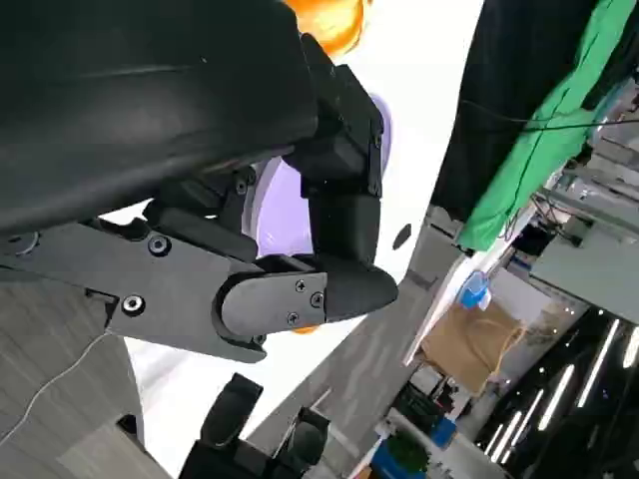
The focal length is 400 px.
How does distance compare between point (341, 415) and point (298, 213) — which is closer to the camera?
point (298, 213)

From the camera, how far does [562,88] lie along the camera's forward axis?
655 mm

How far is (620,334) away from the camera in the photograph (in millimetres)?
4510

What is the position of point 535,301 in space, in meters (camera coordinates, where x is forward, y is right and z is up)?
(5.776, 3.114, -0.904)

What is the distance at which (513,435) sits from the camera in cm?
534.4

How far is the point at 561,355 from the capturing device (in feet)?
17.466

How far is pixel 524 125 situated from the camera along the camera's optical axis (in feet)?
2.349

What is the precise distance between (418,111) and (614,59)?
64.9 centimetres

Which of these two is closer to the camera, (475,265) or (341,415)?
(475,265)

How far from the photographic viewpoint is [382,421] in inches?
255.50

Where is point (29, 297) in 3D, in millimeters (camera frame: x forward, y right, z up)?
(964, -733, -142)

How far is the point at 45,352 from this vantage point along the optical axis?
1075 millimetres

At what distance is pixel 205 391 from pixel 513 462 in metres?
6.214

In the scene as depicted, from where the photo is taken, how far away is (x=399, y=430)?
244.92 inches

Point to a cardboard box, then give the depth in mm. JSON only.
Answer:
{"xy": [469, 344], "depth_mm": 1274}

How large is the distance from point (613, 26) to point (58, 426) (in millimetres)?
1761

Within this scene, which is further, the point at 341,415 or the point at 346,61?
the point at 341,415

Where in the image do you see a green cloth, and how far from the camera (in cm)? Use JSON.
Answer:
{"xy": [559, 111], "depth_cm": 72.2}

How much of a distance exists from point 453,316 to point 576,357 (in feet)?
15.808
